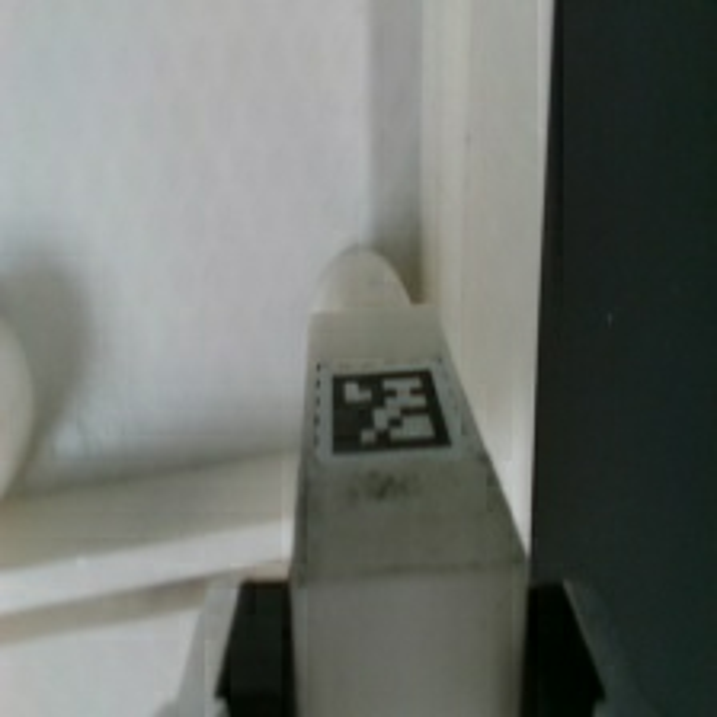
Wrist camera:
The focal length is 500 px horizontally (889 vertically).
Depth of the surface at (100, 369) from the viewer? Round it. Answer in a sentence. In this image, the depth of the surface at (100, 369) is roughly 15 cm.
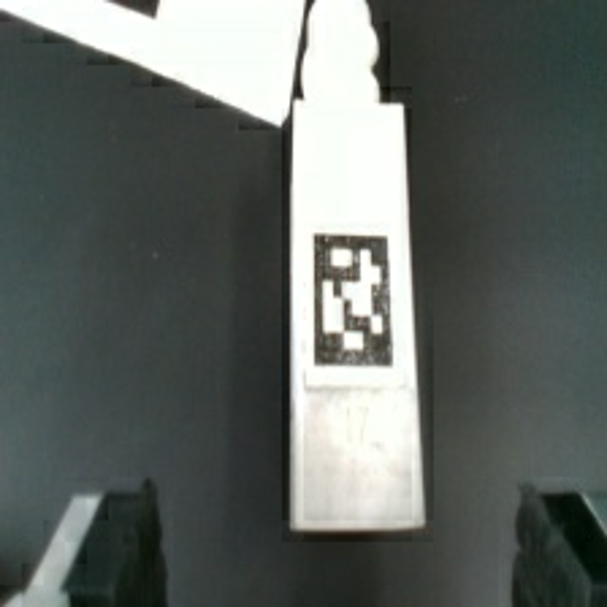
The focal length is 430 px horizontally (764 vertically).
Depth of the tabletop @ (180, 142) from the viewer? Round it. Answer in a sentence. In this image, the depth of the tabletop @ (180, 142) is roughly 15 cm.
